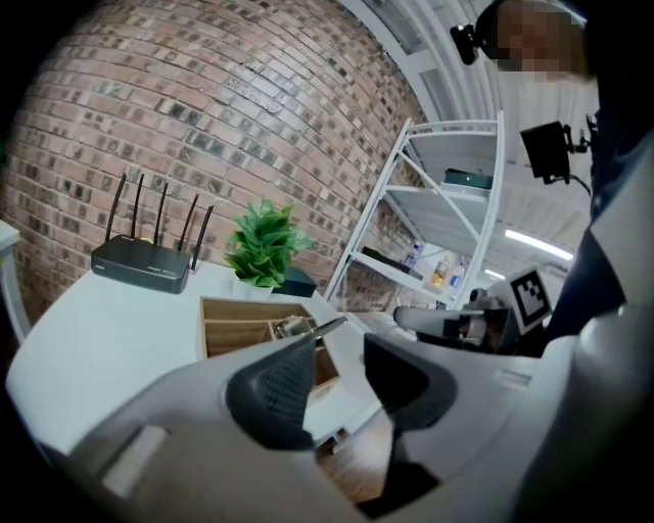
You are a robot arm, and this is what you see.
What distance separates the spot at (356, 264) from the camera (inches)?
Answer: 38.0 inches
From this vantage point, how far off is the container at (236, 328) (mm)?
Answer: 179 millimeters
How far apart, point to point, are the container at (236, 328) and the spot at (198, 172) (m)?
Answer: 0.523 meters
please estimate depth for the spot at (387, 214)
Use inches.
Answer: 38.5 inches
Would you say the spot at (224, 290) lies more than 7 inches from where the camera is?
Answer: yes
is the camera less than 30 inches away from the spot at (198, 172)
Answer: yes
